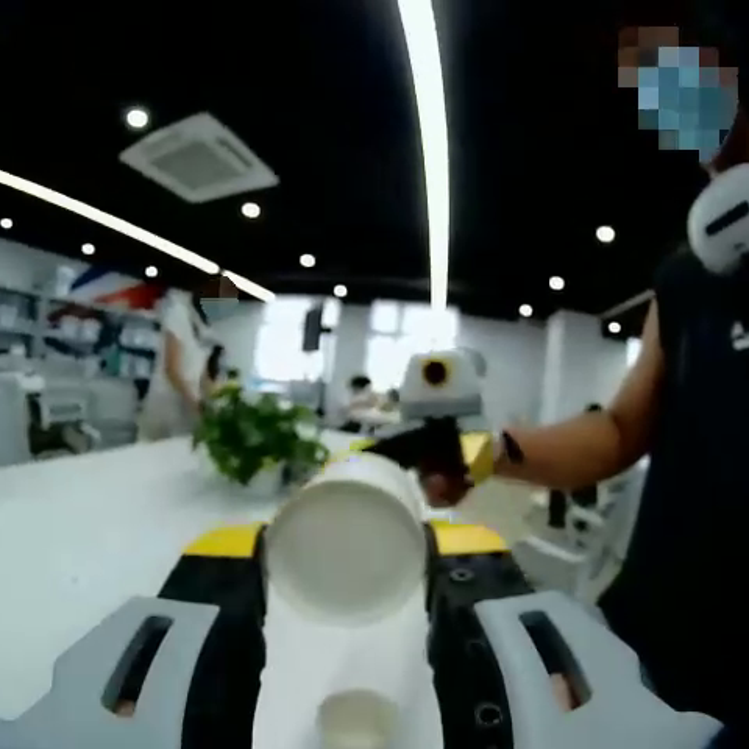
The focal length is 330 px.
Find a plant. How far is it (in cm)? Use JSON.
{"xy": [248, 433], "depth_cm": 78.7}
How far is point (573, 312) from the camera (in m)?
4.23
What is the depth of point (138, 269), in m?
5.21
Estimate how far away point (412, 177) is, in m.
2.52
